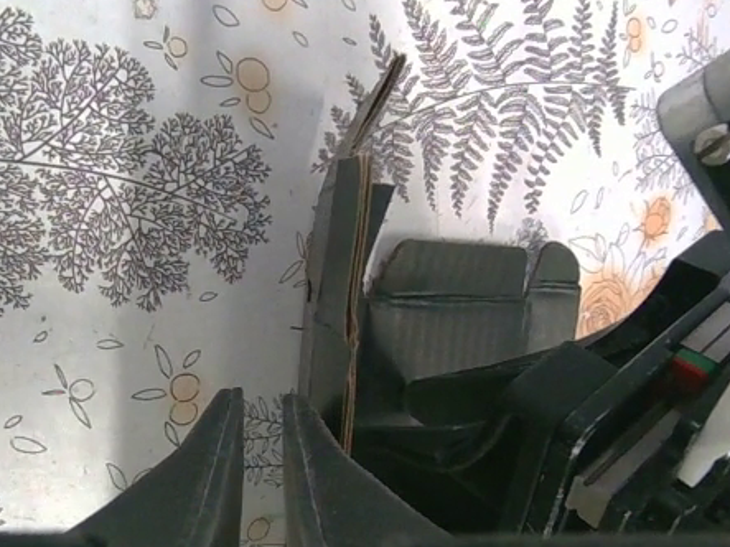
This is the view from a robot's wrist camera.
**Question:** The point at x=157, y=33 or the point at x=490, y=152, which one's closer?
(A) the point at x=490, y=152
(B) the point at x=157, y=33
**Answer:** (B) the point at x=157, y=33

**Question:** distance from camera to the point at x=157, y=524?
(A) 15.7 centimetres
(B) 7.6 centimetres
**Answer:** (B) 7.6 centimetres

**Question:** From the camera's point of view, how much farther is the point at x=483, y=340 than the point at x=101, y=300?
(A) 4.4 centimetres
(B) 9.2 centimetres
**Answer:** (B) 9.2 centimetres

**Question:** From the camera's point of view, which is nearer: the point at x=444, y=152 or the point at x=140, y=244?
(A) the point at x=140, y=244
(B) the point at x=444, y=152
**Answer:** (A) the point at x=140, y=244

